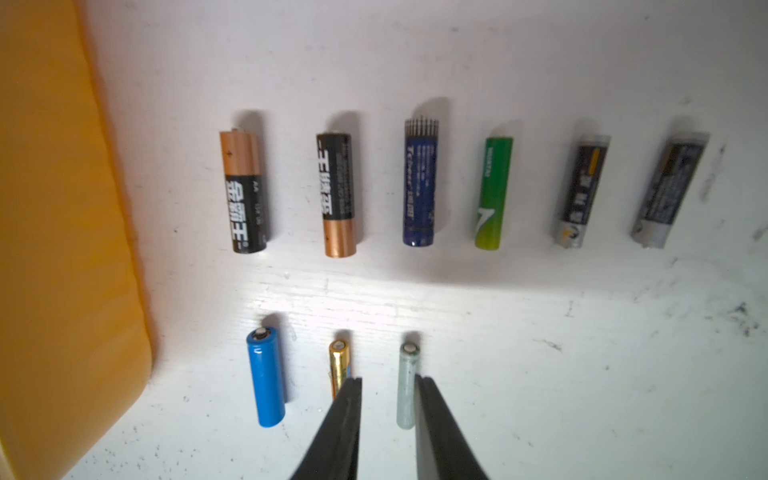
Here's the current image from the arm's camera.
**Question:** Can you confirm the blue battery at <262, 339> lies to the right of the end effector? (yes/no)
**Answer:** no

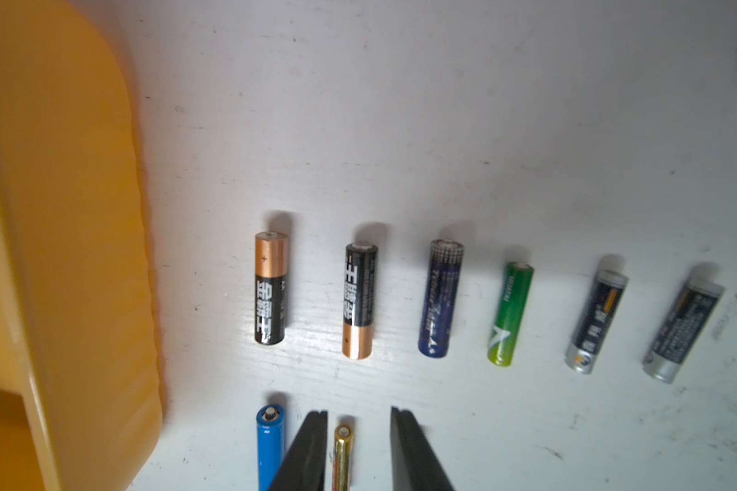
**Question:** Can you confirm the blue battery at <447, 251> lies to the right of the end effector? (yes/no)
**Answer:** yes

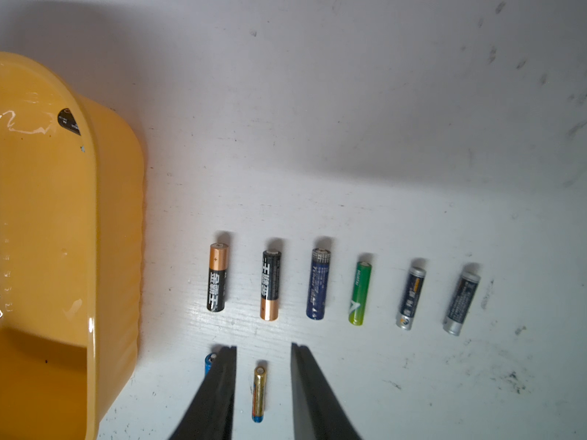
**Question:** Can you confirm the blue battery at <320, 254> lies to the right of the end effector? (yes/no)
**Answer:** yes

